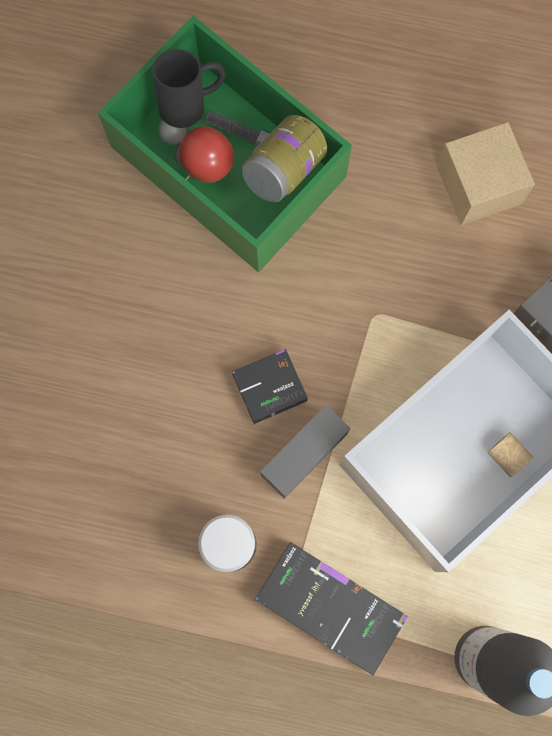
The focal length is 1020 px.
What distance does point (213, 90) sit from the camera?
148.5 cm

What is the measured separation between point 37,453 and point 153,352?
0.220 metres

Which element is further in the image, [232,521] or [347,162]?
[347,162]

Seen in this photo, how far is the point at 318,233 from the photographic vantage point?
153.1cm

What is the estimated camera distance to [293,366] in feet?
4.798

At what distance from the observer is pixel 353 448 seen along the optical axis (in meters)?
1.348

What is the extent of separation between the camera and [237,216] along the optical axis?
5.031 feet

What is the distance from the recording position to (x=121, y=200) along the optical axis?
154.2cm

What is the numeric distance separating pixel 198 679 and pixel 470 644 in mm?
1080

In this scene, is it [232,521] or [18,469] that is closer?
[232,521]

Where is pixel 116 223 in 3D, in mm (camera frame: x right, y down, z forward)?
(-239, -216, 1535)

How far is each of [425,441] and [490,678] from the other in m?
0.383

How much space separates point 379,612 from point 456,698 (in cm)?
99.7

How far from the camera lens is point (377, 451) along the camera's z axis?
4.804 feet

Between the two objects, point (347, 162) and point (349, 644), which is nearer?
point (349, 644)

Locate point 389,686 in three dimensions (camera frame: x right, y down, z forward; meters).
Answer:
(0.251, 0.704, 2.268)

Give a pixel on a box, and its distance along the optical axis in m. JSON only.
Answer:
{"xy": [269, 386], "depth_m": 1.456}

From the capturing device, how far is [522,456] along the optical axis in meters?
1.420
